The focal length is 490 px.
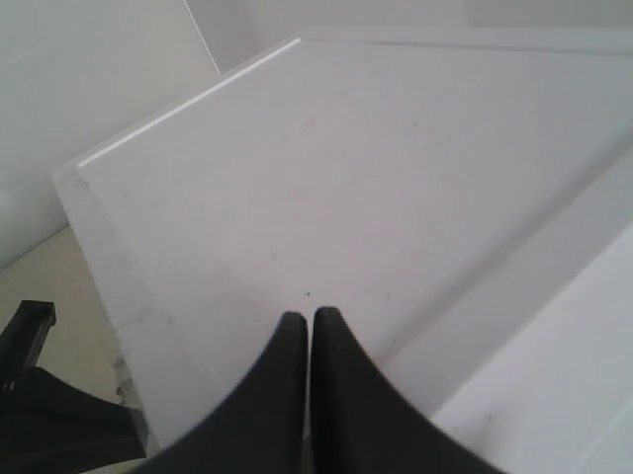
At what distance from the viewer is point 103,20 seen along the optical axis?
29.30 inches

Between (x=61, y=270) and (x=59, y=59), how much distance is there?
0.305 m

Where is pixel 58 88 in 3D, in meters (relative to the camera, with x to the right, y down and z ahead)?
(-0.376, -0.186, 0.721)

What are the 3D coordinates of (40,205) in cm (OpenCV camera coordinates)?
(-41.9, -1.5, 74.9)

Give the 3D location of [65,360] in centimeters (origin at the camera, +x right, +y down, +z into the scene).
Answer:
(-27.2, 15.9, 53.6)

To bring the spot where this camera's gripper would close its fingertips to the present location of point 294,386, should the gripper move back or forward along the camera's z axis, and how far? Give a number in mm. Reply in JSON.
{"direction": "back", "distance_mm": 38}

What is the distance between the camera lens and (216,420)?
7.1 centimetres

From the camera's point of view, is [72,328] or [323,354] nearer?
[323,354]

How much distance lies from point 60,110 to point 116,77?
99 mm

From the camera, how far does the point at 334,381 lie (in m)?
0.085

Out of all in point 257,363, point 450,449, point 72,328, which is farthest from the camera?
point 72,328

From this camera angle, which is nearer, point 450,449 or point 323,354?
point 450,449

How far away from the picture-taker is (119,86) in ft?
2.562

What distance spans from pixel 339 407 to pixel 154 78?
838mm

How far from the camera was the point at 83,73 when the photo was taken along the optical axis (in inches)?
29.12

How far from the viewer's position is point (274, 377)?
0.085 m

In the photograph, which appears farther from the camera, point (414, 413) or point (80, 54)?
point (80, 54)

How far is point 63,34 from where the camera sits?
2.327 ft

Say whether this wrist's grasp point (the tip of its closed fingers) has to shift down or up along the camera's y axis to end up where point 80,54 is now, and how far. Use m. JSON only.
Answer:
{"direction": "up", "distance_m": 0.271}

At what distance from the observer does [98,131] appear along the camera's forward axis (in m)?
0.772

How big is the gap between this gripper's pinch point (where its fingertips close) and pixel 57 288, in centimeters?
65.4

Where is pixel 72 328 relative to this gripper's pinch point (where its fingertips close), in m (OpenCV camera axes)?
(-0.287, 0.102, 0.461)

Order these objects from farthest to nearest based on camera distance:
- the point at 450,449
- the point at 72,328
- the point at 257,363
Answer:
the point at 72,328 → the point at 257,363 → the point at 450,449

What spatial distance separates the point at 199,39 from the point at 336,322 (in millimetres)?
853

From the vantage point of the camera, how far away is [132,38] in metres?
0.782

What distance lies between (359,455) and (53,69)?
31.17 inches
